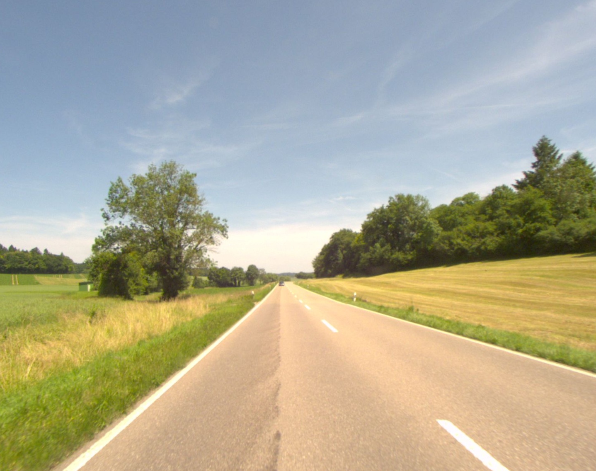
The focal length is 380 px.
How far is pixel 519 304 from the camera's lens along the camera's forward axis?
31.4m

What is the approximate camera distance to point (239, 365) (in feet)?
25.2

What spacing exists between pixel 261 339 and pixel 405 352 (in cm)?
449

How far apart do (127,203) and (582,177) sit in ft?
281

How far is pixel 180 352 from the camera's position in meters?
8.39

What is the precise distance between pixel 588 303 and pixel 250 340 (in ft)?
96.2

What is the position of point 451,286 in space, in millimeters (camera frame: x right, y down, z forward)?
(20541, 7059, 51856)

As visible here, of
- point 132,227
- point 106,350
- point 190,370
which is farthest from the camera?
point 132,227

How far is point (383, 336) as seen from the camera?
11.6 meters

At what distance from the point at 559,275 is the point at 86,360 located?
50946 millimetres

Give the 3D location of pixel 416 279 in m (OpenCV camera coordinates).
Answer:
(21.44, 8.22, 70.05)

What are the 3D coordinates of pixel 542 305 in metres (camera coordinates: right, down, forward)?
(18.66, 5.50, 29.54)

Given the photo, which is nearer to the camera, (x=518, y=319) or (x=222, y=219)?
(x=518, y=319)

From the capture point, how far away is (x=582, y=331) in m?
17.4

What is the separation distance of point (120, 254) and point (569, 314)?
196 feet

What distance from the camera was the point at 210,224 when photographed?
183 feet

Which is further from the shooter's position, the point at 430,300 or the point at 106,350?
the point at 430,300

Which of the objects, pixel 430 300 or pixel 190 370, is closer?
pixel 190 370

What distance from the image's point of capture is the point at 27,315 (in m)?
18.8

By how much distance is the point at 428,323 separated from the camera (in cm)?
1447

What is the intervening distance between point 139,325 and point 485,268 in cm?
6934

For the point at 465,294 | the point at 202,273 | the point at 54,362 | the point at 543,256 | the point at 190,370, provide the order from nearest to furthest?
1. the point at 190,370
2. the point at 54,362
3. the point at 465,294
4. the point at 202,273
5. the point at 543,256

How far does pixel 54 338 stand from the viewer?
14.1 meters
